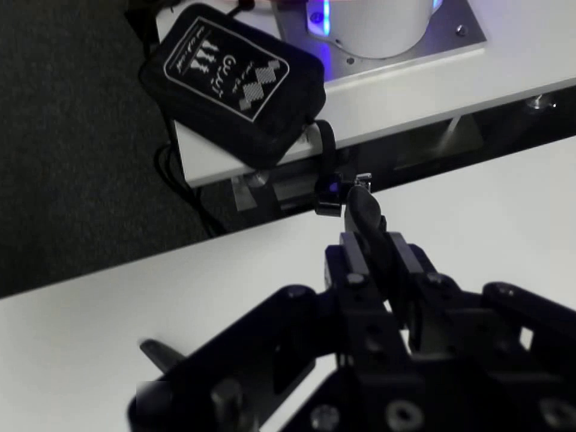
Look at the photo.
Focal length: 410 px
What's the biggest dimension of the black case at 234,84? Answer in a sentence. The longest visible dimension of the black case at 234,84 is 214 millimetres.
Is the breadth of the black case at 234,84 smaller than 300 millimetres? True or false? True.
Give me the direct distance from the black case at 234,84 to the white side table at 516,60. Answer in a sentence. Measured point to point, the black case at 234,84 and the white side table at 516,60 are 375 millimetres apart.
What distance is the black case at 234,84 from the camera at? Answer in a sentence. The camera is separated from the black case at 234,84 by 478 millimetres.
